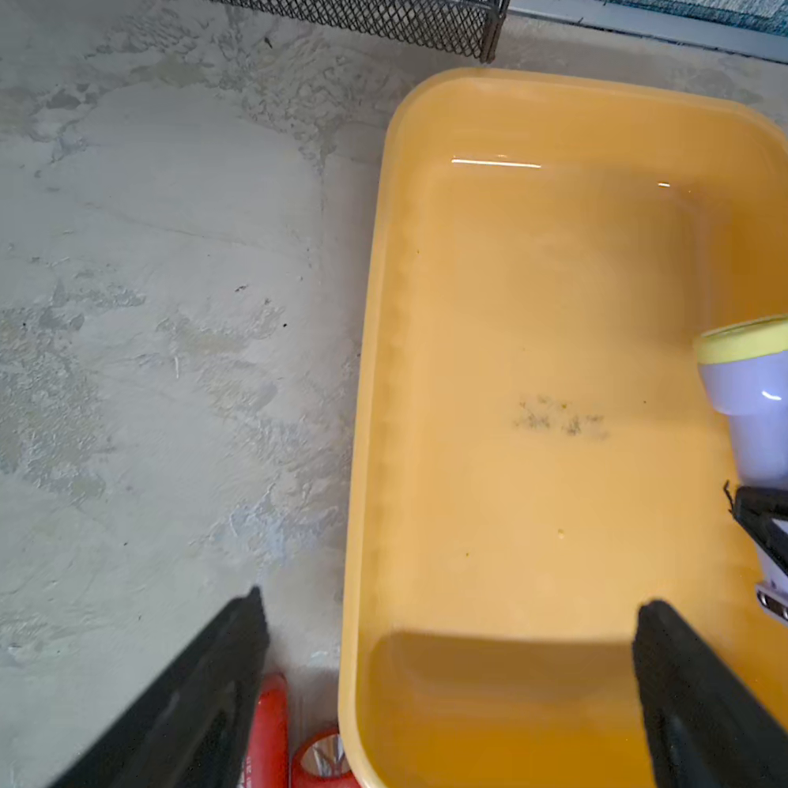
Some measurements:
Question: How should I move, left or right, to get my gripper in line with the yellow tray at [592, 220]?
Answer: Right.

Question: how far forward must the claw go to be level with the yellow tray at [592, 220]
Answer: 28.9cm.

